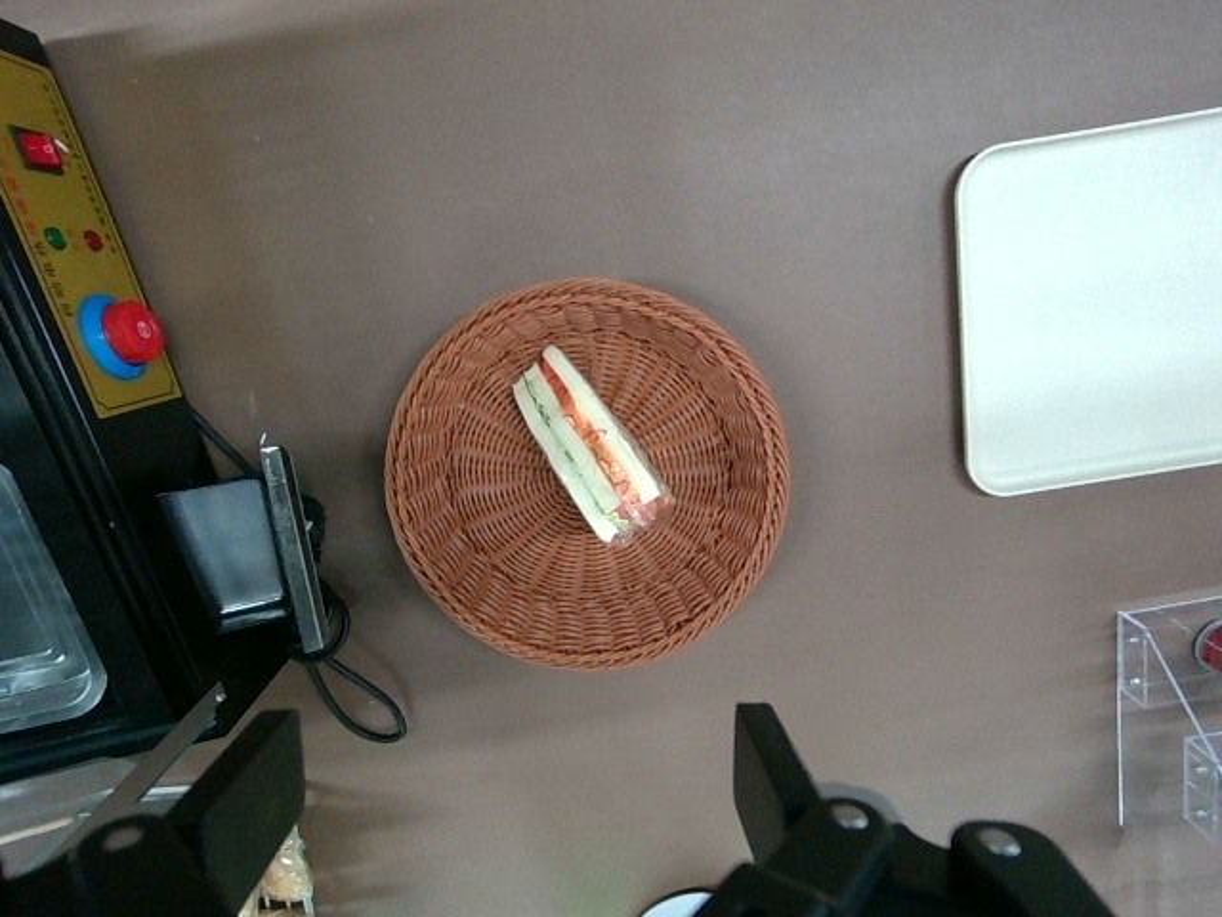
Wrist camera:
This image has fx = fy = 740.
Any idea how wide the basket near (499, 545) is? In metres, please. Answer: 0.291
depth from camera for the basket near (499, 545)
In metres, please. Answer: 0.595
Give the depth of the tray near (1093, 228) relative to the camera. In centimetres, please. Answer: 54.7
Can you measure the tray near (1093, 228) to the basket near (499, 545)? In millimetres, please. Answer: 511
